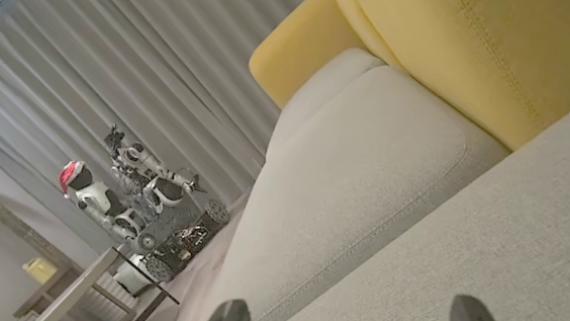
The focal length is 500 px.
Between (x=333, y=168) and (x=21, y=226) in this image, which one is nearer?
(x=333, y=168)

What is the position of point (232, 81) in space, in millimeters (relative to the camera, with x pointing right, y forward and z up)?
(-368, 3919, 552)

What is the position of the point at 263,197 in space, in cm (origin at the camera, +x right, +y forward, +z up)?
(-4.9, 115.5, -8.6)

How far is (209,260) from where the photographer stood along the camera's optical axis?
3.027 m

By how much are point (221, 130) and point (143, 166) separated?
0.665 m

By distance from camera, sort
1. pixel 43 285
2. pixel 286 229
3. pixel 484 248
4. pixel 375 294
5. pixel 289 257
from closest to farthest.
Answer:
pixel 484 248 < pixel 375 294 < pixel 289 257 < pixel 286 229 < pixel 43 285

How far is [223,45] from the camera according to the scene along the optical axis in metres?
3.870

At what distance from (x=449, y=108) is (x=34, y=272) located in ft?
10.133

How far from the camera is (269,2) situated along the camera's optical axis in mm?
3778

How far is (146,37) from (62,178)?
1176 millimetres

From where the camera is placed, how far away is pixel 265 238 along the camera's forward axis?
33.33 inches

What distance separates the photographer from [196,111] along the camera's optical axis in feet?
13.066

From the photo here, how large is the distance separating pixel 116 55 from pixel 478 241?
12.851 feet

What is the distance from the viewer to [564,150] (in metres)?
0.363

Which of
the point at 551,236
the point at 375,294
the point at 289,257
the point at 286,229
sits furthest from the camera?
the point at 286,229

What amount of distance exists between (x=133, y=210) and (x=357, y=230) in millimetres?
3474

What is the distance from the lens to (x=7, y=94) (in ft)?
13.359

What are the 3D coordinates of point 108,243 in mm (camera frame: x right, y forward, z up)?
(-1445, 4217, -689)

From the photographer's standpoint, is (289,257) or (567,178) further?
(289,257)

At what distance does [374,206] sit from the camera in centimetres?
65.6

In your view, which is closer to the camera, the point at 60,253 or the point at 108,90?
the point at 60,253

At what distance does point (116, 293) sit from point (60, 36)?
1.850 metres

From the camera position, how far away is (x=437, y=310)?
0.301 m
